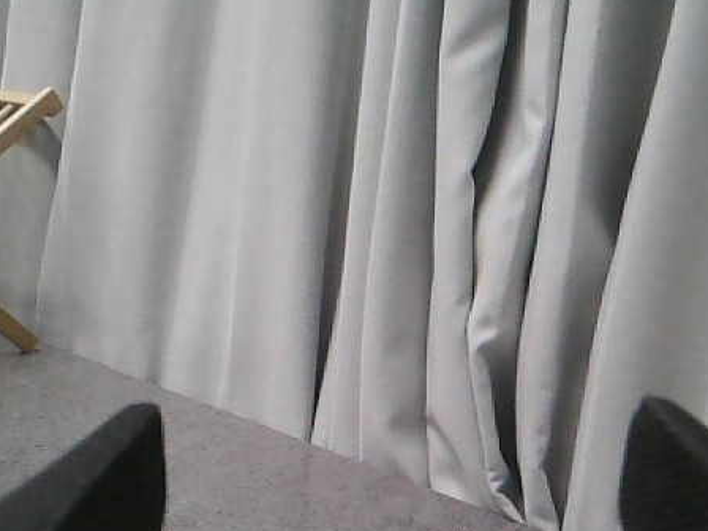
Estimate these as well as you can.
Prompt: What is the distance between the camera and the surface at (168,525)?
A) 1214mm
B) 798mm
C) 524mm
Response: C

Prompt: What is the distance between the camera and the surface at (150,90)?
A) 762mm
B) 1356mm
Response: A

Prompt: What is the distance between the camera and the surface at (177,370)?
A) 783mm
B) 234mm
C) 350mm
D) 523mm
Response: A

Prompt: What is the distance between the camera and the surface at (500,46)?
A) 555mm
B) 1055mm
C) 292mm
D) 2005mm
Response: A

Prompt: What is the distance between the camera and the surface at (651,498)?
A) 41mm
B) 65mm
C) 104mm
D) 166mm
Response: C

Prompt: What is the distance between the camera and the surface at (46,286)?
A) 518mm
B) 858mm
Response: B

